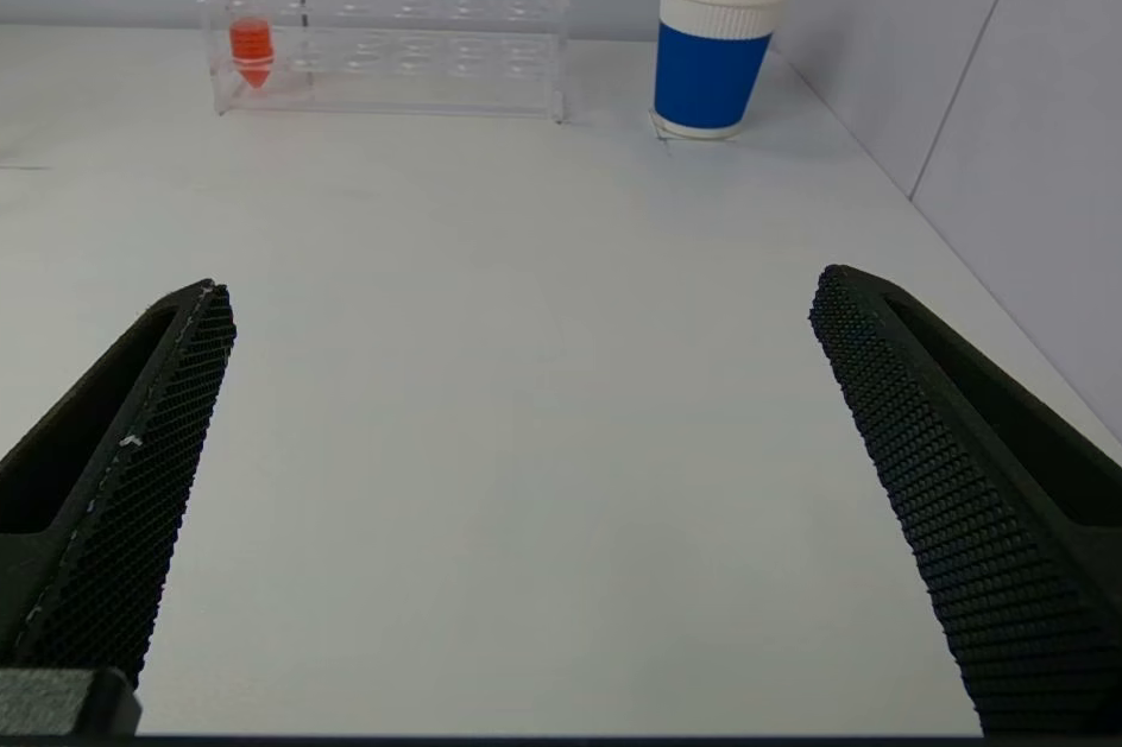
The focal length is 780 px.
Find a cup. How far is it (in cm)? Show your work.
Position in the image: (713, 24)
Endpoints: (658, 49), (763, 56)
Size in the image = √((763 - 658)² + (56 - 49)²) = 105 px
Real size ≈ 6.3 cm
Distance from the camera = focal length × real size / size in the image = 780 × 6.3 / 105 = 46.8 cm
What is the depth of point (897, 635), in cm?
23.3
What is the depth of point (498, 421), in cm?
30.3
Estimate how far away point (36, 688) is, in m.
0.061
